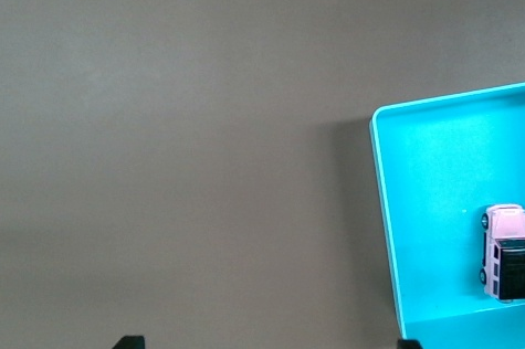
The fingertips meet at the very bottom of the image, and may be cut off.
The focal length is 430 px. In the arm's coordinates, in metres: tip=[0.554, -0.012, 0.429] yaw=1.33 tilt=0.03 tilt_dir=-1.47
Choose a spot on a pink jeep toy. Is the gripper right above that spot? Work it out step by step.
Pink jeep toy: pixel (505, 273)
Going straight down, the gripper lands at: (300, 199)
Offset right in the image ≈ 0.252 m
Offset up in the image ≈ -0.087 m
Image right, in the arm's axes = (cos(yaw), sin(yaw)) = (cos(1.33), sin(1.33)) = (0.238, 0.971)
Image up, in the arm's axes = (-sin(yaw), cos(yaw)) = (-0.971, 0.238)
Move = offset right * image right + offset up * image up = 0.252 * (0.238, 0.971) + (-0.087) * (-0.971, 0.238) = (0.144, 0.224) m
Target = tip + move = (0.554, -0.012) + (0.144, 0.224) = (0.698, 0.212) m
Distance to move = sqrt(0.144^2 + 0.224^2) = 0.266 m
Lined up (within 0.02 m)? 0.266 >= 0.02, so no
